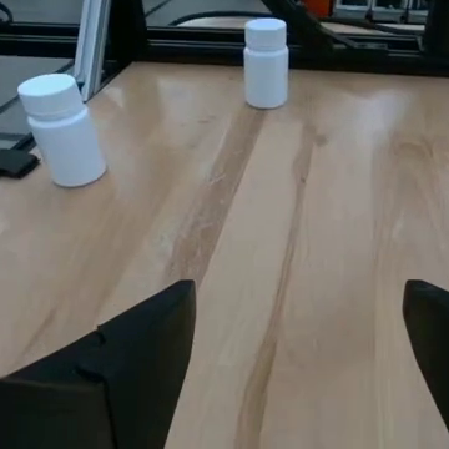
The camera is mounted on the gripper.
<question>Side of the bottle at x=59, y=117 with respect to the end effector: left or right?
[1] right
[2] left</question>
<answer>2</answer>
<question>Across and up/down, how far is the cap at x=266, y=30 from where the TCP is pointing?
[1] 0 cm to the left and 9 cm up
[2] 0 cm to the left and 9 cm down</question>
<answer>1</answer>
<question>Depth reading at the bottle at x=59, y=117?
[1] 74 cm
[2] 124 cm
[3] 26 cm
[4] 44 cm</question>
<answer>3</answer>
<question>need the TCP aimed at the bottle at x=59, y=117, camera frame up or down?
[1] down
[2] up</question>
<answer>2</answer>
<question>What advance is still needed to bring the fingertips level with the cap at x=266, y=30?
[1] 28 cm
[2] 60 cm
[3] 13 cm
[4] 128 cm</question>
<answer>1</answer>
